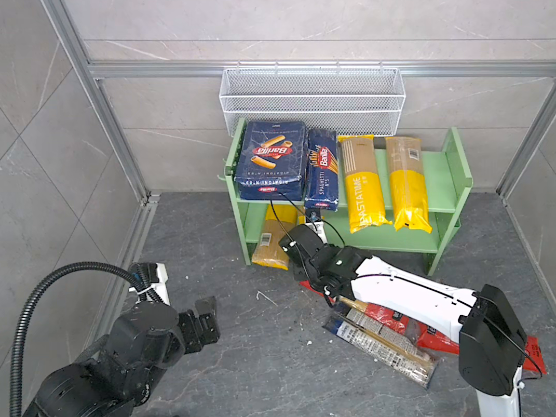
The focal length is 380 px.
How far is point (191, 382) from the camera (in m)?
0.858
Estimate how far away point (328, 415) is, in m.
0.812
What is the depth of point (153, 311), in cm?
44.0
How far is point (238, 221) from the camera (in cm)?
89.2
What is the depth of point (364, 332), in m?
0.895
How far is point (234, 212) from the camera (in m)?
0.869
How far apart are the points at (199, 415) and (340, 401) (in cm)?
30.5
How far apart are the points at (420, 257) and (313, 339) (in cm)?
37.9
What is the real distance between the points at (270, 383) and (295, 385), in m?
0.056
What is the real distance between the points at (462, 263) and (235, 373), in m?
0.670
